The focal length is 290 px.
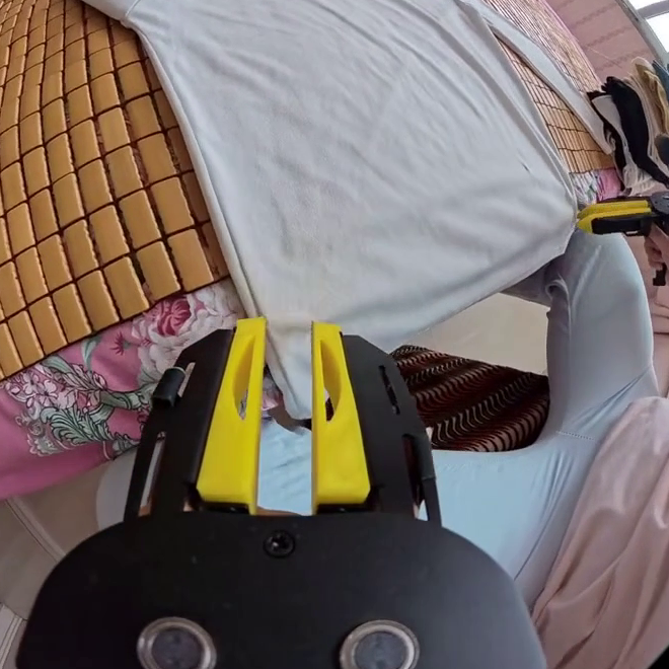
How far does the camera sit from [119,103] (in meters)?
0.135

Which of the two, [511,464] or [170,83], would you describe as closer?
[170,83]

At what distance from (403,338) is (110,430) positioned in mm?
277

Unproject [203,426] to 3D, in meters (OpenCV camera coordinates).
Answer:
(-0.036, 0.026, 0.071)

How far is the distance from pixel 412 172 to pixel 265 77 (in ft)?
0.510

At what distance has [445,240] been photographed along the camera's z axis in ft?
0.843

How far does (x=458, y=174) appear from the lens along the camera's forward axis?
0.825 ft

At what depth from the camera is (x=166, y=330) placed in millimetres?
181

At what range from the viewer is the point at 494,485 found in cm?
25.7

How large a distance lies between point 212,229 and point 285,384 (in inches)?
5.24

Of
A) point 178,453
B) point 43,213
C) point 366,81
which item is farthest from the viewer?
point 366,81

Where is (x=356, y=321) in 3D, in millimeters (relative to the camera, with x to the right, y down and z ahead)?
(18, -10, 239)

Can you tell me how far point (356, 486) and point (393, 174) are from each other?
0.790ft

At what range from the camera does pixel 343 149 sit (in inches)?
8.13

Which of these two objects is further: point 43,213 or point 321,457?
point 43,213

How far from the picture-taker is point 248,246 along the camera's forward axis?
0.627 ft

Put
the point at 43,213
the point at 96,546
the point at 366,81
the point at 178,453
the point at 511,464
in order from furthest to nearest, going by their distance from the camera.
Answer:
1. the point at 511,464
2. the point at 366,81
3. the point at 43,213
4. the point at 178,453
5. the point at 96,546

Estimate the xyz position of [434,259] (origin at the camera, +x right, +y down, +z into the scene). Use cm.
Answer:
(9.5, -6.8, 25.7)

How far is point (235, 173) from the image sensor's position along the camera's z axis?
18.3cm

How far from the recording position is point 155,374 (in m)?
0.183

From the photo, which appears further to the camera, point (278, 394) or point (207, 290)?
point (278, 394)

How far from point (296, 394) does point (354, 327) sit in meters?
0.074

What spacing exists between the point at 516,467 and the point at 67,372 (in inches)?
17.73
